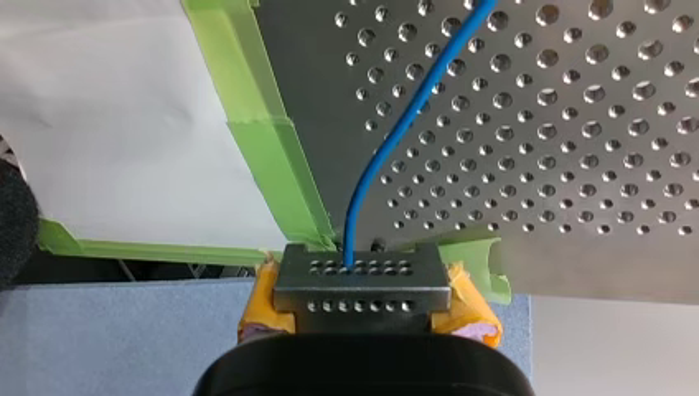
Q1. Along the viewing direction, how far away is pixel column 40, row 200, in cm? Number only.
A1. 45.1

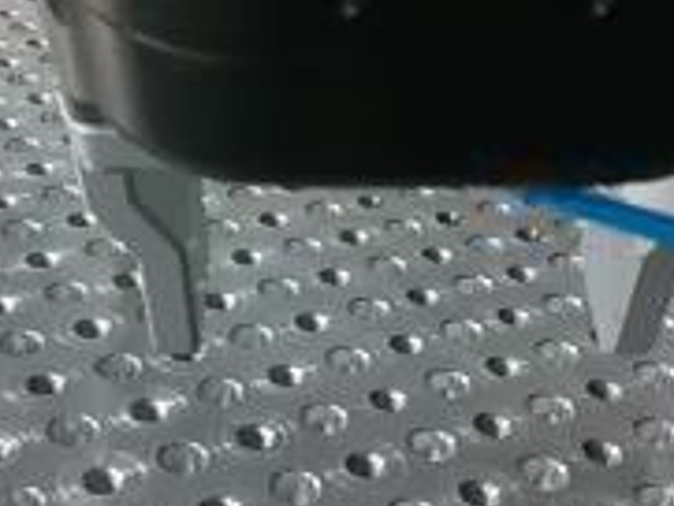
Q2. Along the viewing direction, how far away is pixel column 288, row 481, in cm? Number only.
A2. 19.0

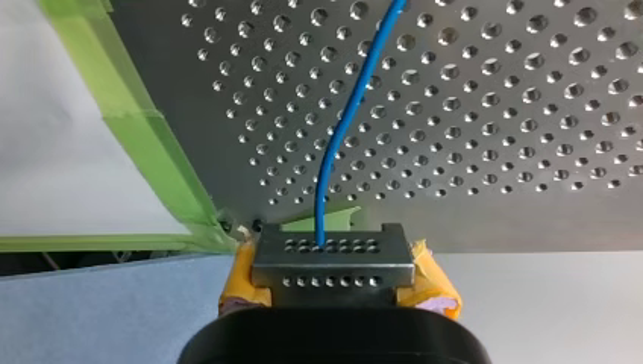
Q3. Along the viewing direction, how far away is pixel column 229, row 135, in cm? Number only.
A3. 30.2

